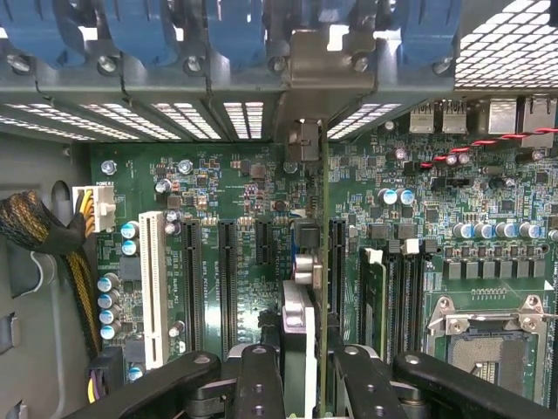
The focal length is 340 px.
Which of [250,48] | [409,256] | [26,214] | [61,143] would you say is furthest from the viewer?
[409,256]

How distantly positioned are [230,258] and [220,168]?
5.1cm

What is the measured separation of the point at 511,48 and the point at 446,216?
0.351 ft

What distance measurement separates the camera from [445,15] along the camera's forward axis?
69mm

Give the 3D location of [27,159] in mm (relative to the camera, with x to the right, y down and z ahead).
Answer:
(-108, -24, 147)

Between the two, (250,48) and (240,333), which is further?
(240,333)

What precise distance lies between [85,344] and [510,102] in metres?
0.26

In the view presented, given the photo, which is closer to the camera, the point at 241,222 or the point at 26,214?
the point at 26,214

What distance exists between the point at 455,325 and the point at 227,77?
19.6 centimetres

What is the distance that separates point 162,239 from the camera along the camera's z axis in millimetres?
188

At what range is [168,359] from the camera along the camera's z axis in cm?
19.5

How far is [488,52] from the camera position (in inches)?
4.54

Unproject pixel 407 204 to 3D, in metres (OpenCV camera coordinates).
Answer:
(0.073, -0.005, 0.194)

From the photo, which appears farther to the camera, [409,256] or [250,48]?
[409,256]

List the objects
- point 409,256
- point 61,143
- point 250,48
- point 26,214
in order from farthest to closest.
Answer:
point 409,256
point 61,143
point 26,214
point 250,48

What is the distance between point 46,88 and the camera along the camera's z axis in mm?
82

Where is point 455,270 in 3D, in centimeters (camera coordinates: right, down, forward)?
(10.4, 3.3, 20.0)

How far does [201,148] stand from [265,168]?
0.121 ft

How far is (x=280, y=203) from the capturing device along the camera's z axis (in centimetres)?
19.4

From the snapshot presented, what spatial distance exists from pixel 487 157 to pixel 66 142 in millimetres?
231

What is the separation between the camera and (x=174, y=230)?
18.6 cm

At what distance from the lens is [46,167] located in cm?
16.0

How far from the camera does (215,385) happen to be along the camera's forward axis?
9.8cm
